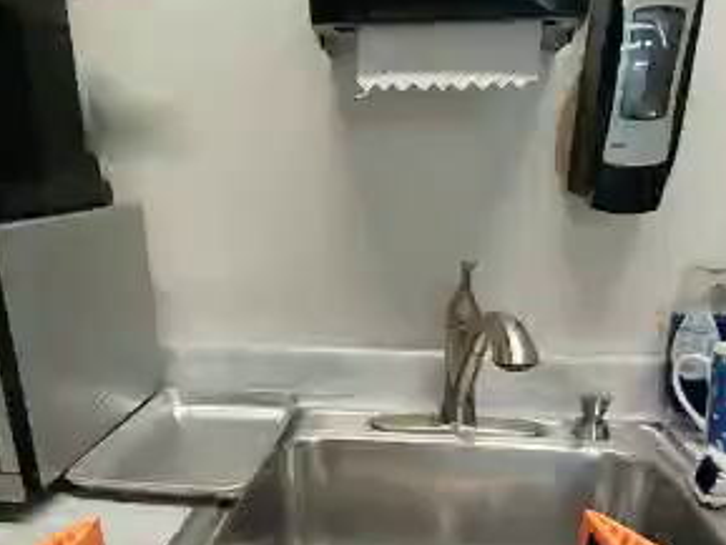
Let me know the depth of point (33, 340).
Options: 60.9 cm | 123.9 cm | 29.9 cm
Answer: 60.9 cm
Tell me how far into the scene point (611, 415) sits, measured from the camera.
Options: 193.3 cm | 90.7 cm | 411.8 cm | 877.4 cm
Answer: 90.7 cm
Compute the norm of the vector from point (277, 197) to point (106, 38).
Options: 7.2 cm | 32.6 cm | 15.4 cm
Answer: 32.6 cm
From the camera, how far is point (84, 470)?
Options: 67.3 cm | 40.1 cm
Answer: 67.3 cm
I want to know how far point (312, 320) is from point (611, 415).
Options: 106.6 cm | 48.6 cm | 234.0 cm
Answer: 48.6 cm
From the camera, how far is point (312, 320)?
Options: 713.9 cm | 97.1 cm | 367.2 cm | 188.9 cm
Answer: 97.1 cm
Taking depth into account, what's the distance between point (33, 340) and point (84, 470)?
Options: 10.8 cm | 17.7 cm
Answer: 17.7 cm
